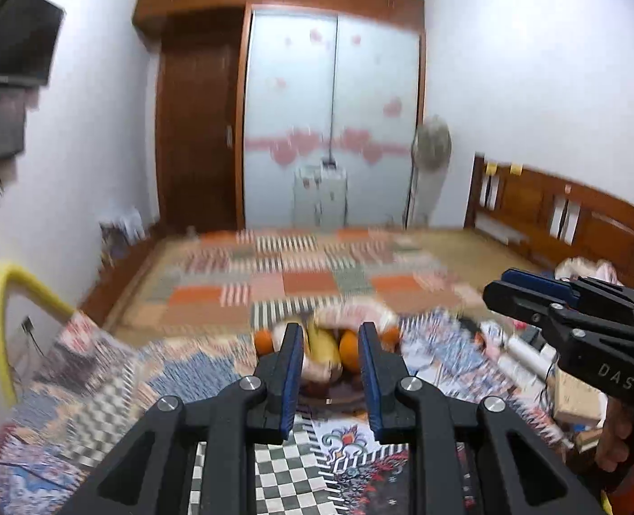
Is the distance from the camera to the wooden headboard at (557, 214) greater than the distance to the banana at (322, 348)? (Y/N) Y
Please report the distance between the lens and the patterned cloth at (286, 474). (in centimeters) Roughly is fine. 20
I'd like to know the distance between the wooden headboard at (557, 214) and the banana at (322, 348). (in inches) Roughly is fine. 56
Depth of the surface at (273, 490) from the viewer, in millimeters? 185
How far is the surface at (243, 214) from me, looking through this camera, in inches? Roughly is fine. 84
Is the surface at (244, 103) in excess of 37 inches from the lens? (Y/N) Y
